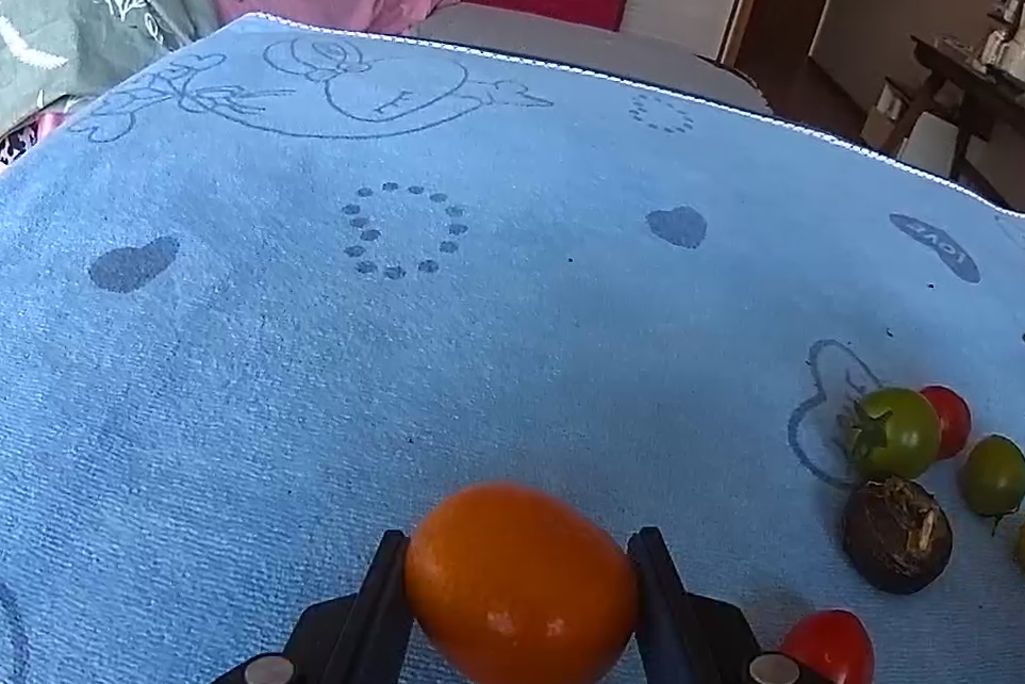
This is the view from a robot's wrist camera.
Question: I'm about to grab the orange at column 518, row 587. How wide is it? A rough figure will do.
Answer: 4 cm

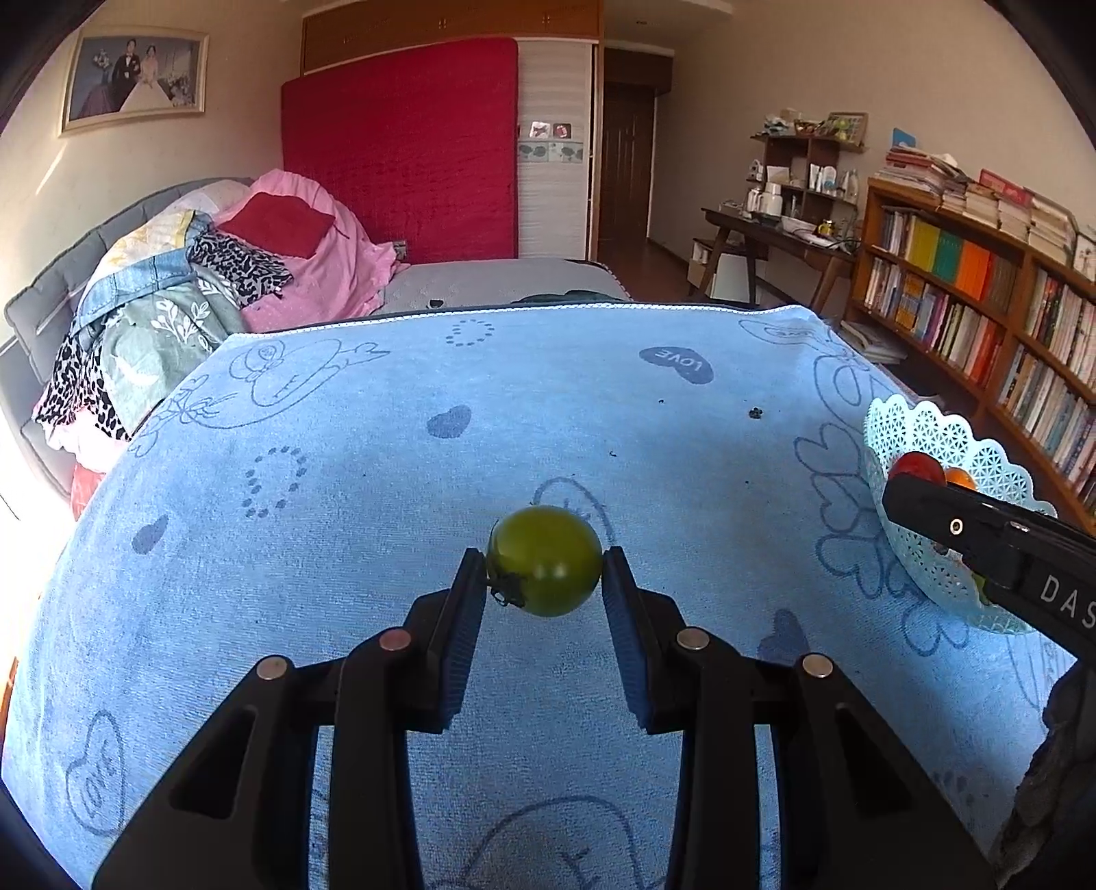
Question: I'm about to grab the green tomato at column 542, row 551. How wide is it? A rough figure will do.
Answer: 3 cm

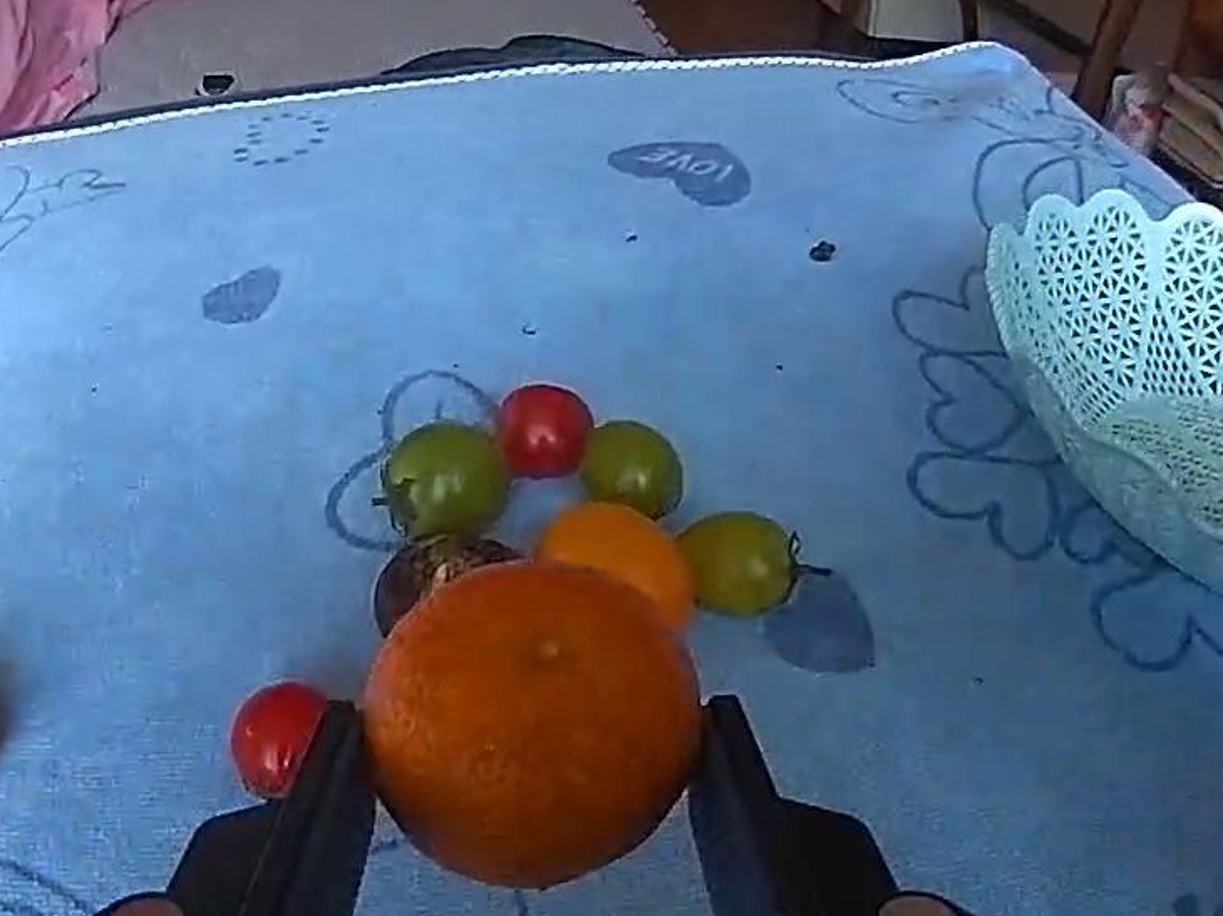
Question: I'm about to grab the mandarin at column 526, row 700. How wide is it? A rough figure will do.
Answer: 4 cm

